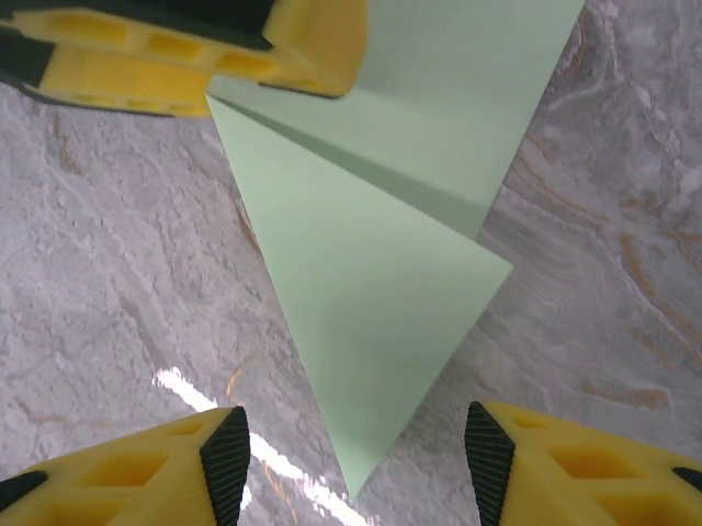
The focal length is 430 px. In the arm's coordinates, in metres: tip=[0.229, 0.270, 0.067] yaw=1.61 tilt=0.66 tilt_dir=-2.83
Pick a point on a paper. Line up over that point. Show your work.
Paper: pixel (378, 274)
Going straight down, the gripper lands at: (387, 397)
Error right in the picture ≈ 0.000 m
Error up in the picture ≈ 0.041 m
Picture right, in the arm's axes = (cos(yaw), sin(yaw)) = (cos(1.61), sin(1.61)) = (-0.039, 0.999)
Picture up, in the arm's axes = (-sin(yaw), cos(yaw)) = (-0.999, -0.039)
Move = error right * picture right + error up * picture up = 0.000 * (-0.039, 0.999) + 0.041 * (-0.999, -0.039) = (-0.041, -0.002) m
Goal = tip + move = (0.229, 0.270) + (-0.041, -0.002) = (0.188, 0.268) m
Length of the move = sqrt((-0.041)^2 + (-0.002)^2) = 0.041 m
Already lined up (within 0.02 m)? 0.041 >= 0.02, so no
